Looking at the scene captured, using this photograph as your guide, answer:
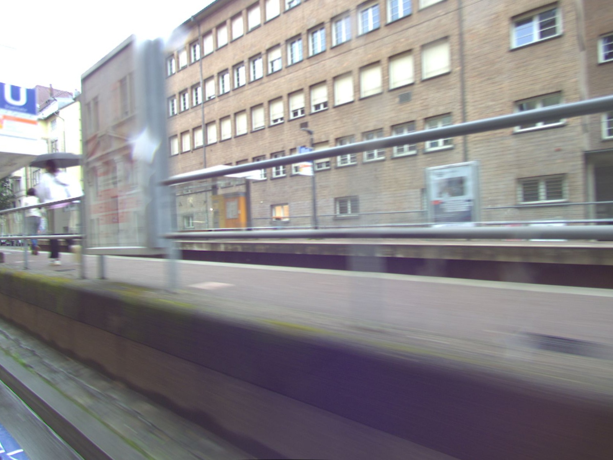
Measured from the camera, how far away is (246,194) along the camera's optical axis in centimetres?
242

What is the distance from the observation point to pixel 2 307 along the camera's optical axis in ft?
18.3

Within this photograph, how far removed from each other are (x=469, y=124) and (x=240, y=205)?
141cm

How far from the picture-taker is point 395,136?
1.71m

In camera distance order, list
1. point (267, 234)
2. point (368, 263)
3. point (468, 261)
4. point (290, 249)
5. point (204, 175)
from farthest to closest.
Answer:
point (290, 249) > point (368, 263) > point (468, 261) > point (204, 175) > point (267, 234)

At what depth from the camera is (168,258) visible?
315 centimetres

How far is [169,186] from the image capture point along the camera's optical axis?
300 centimetres

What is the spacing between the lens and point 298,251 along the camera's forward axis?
12277 millimetres

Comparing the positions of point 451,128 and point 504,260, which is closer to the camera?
point 451,128

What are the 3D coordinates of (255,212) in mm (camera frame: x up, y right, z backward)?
(103, -310, -2305)

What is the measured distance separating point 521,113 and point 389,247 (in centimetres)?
904

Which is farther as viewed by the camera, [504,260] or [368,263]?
[368,263]

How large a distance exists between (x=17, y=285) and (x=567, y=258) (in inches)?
378

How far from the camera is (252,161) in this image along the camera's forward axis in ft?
7.38

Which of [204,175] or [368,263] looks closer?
[204,175]

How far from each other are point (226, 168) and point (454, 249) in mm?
8112

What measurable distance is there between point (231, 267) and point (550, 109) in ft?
13.5

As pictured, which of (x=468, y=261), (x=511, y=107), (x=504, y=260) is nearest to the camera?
(x=511, y=107)

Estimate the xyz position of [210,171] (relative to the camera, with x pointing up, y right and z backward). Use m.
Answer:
(0.39, -0.67, -2.62)

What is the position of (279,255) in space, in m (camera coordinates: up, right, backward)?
(-0.91, -0.99, -13.71)

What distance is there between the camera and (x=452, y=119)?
1.60 metres

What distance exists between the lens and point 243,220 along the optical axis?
2.41 metres

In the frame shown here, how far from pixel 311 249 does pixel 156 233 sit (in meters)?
9.01
